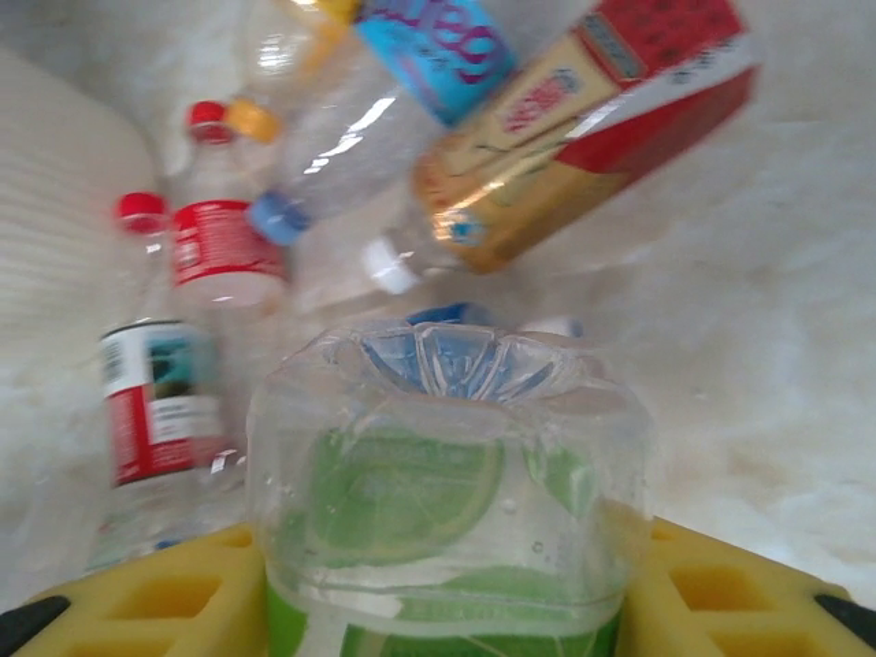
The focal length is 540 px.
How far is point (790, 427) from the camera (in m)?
0.221
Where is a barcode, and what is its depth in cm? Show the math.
Pixel: (114, 362)
Opposite edges: (114, 342), (114, 381)
Apparent size = 381 - 342 = 39 px
Real size ~ 2.3 cm
Distance = focal length * real size / apparent size = 540 * 2.3 / 39 = 31.8 cm
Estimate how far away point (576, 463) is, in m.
0.069
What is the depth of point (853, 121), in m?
0.224
